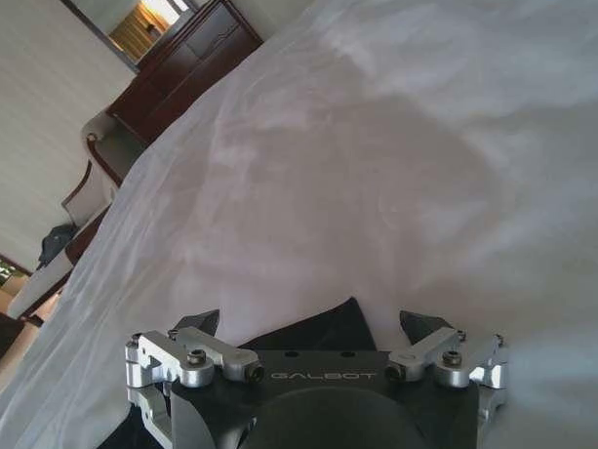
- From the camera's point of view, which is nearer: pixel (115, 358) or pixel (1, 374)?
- Should be pixel (115, 358).
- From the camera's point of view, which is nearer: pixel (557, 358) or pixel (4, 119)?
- Should be pixel (557, 358).
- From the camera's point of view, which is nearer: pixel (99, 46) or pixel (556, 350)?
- Should be pixel (556, 350).
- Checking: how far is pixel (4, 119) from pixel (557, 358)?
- Around 12.9 ft, point to point.
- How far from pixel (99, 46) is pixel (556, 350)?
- Roughly 11.4 ft in a straight line.
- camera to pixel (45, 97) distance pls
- About 9.9 ft.
